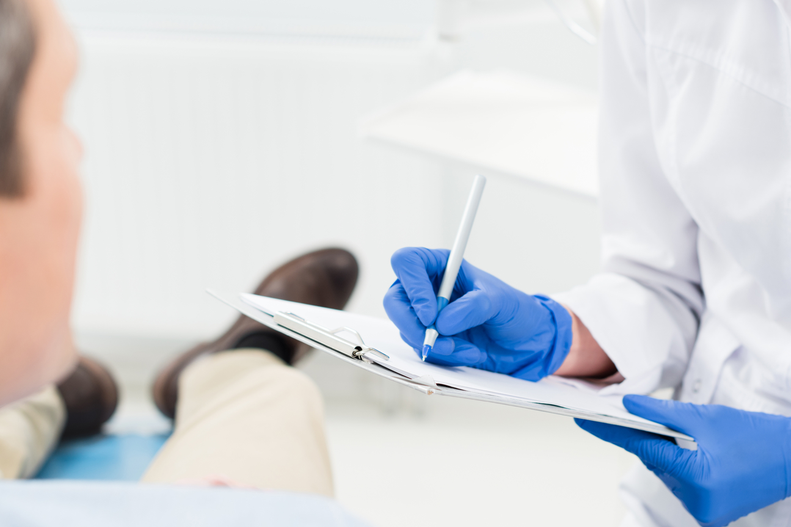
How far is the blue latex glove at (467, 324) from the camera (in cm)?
126.0
